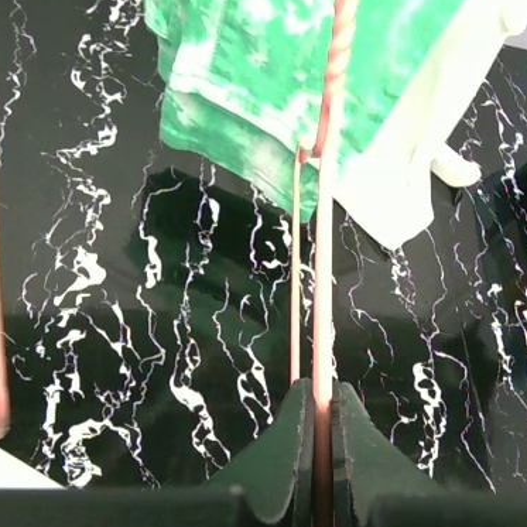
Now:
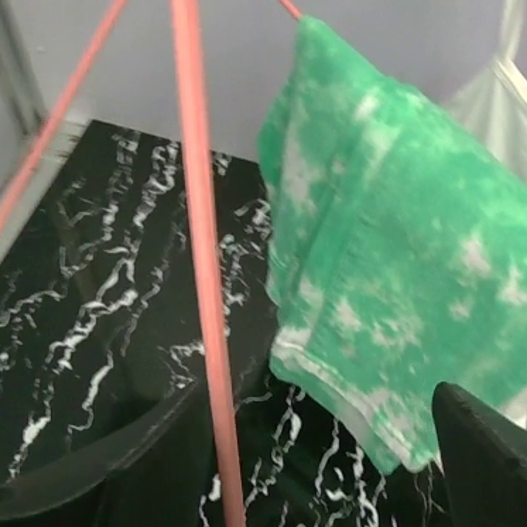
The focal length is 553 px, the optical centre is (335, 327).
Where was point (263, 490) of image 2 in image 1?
[199, 271]
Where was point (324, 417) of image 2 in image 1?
[242, 199]
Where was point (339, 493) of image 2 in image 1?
[275, 262]
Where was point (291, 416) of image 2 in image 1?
[208, 200]
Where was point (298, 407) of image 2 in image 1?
[212, 192]
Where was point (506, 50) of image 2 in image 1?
out of view
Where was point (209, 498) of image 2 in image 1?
[145, 286]
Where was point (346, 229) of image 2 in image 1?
out of view
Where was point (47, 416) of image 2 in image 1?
out of view
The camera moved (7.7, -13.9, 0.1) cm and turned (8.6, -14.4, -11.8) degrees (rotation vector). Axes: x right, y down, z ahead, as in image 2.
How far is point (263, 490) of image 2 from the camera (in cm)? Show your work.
Same point in image 1: (199, 271)
Lens distortion: small
Corrected for the turn = (199, 271) rotated by (-8.6, 14.4, 11.8) degrees = (346, 343)
Shift in y = 343 − 490 = -147 px
Pixels from centre = 343 − 327 = 16 px
Depth = (focal length × move down − pixels from centre × move ahead) / shift = (553 × (-13.9) − 16 × 0.1) / (-147) = (-7686.7 − 1.6) / (-147) = -7688.3 / (-147) = 52.3 cm
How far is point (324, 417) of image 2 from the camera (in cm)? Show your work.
Same point in image 1: (242, 199)
Lens distortion: small
Corrected for the turn = (242, 199) rotated by (-8.6, 14.4, 11.8) degrees = (401, 283)
Shift in y = 283 − 417 = -134 px
Pixels from centre = 283 − 327 = -44 px
Depth = (focal length × move down − pixels from centre × move ahead) / shift = (553 × (-13.9) − (-44) × 0.1) / (-134) = (-7686.7 − (-4.4)) / (-134) = -7682.3 / (-134) = 57.3 cm
